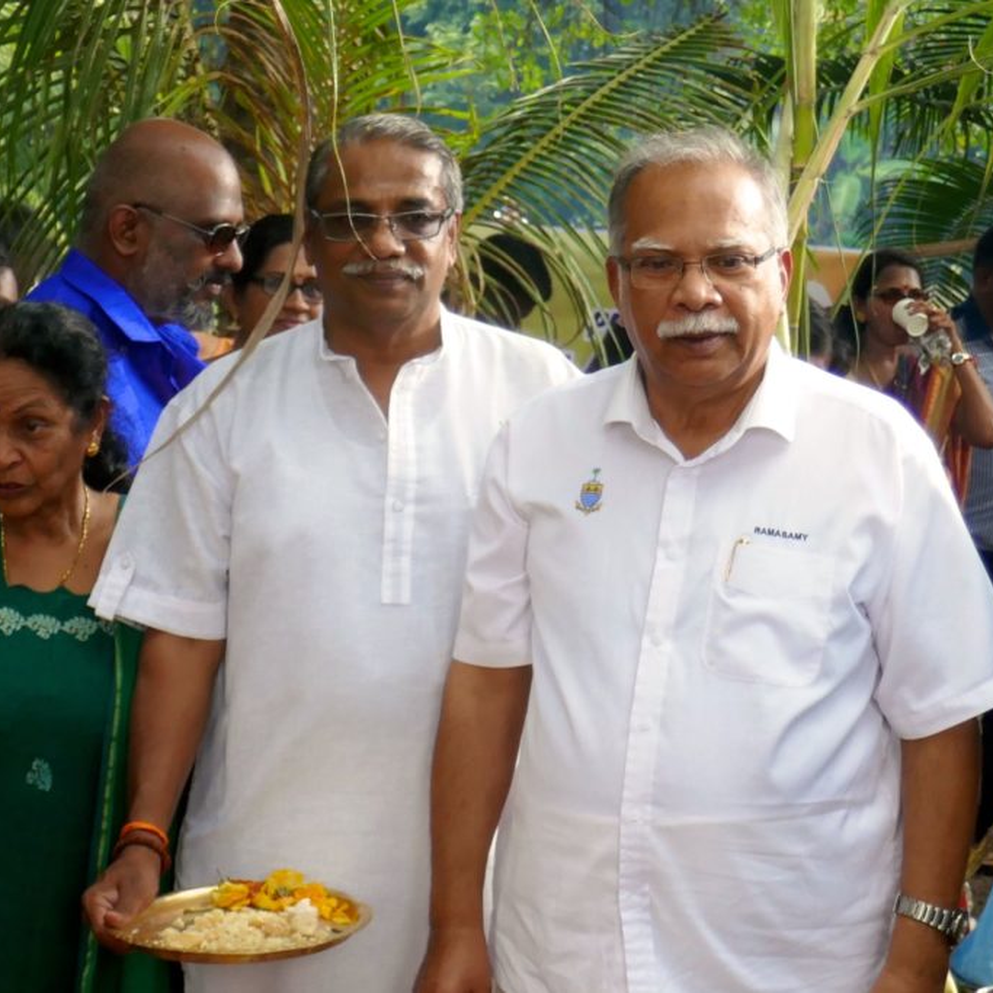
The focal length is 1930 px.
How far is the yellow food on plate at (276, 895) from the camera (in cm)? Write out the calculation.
Edge pixels: (216, 885), (357, 907)
True size ≈ 21.8 cm
Size in pixels = sqrt((357 - 216)^2 + (907 - 885)^2) = 143 px
Depth = focal length * true size / size in pixels = 1930 * 21.8 / 143 = 294.2 cm
